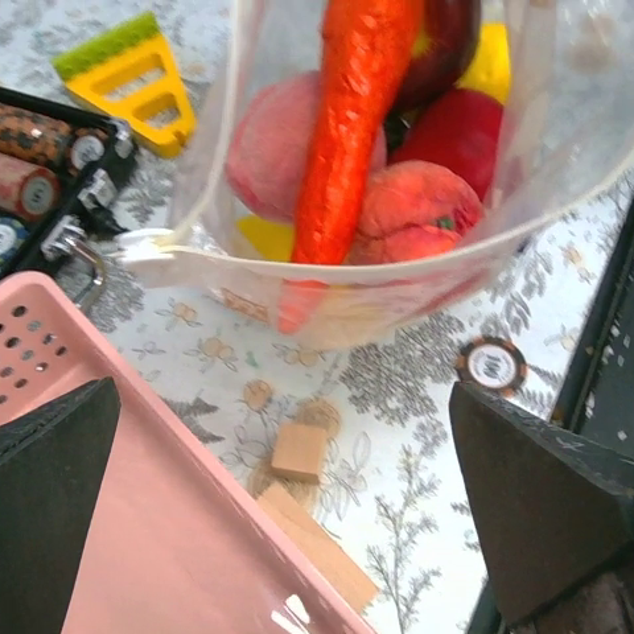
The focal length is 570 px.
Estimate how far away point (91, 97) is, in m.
0.463
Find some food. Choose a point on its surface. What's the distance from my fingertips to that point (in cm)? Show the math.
Where the fingertips would meet: at (281, 394), depth ≈ 14.9 cm
Food: at (420, 211), depth ≈ 21.3 cm
Ahead = object depth − fingertip depth = 21.3 − 14.9 = 6.4 cm
Right of the fingertips ≈ 5.1 cm
Down from the fingertips ≈ -6.0 cm
Total distance = √(ahead² + right² + down²) = √(6.4² + 5.1² + (-6.0)²) = 10.1 cm
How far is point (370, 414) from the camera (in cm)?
33.0
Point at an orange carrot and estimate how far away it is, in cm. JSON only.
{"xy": [370, 27], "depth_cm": 20.2}
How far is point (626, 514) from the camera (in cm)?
7.2
